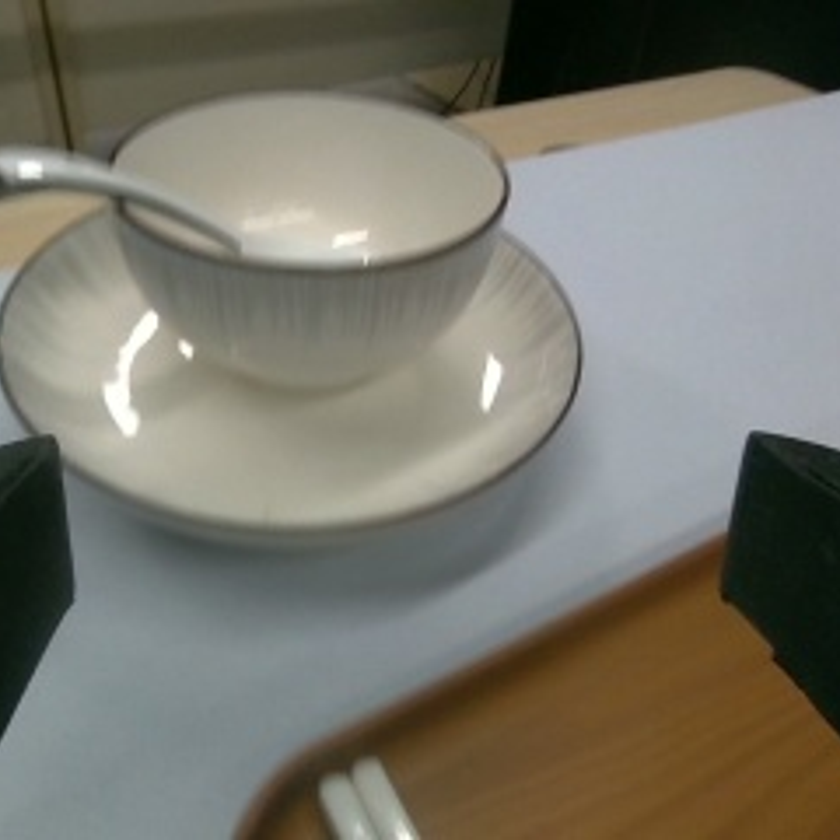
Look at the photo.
Query: Give me the width of the bowl near (x=358, y=187), please. Answer in centimeters. Roughly is fine.
Result: About 10 cm.
